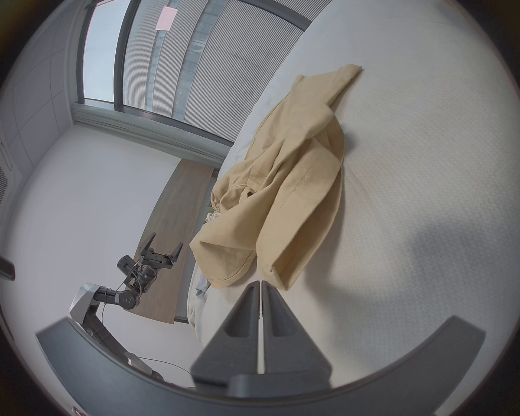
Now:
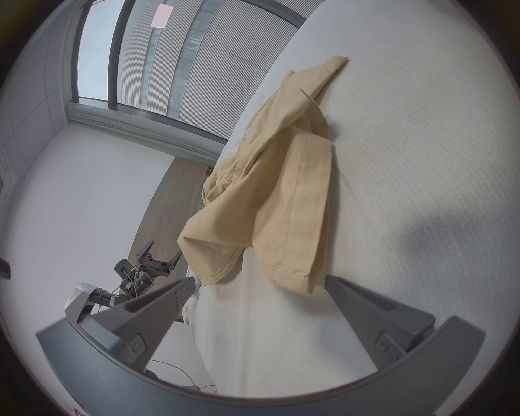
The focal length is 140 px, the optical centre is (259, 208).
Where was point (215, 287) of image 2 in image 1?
[226, 290]
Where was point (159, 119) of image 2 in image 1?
[165, 121]
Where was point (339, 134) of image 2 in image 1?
[356, 144]
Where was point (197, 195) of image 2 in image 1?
[203, 196]
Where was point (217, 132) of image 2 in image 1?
[222, 134]
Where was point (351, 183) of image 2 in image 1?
[369, 193]
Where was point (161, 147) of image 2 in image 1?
[167, 148]
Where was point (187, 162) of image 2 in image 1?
[193, 164]
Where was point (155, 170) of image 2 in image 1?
[161, 171]
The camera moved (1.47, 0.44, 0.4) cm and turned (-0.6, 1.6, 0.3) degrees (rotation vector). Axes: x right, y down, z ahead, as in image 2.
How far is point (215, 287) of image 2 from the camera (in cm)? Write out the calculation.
Same point in image 1: (226, 290)
Lens distortion: too large to triangulate
Depth: about 27.9 cm
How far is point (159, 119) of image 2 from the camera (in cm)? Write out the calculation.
Same point in image 1: (165, 121)
Lens distortion: too large to triangulate
Depth: about 122.7 cm
